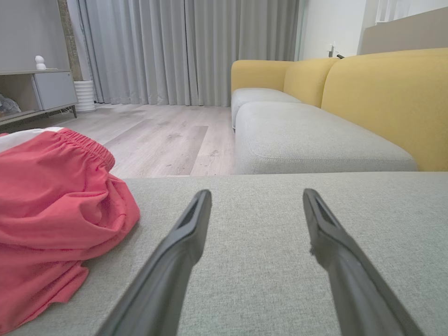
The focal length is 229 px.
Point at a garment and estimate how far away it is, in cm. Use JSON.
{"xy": [26, 209], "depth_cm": 17.6}
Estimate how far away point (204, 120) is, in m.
2.555
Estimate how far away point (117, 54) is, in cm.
313.4
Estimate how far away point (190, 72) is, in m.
3.331
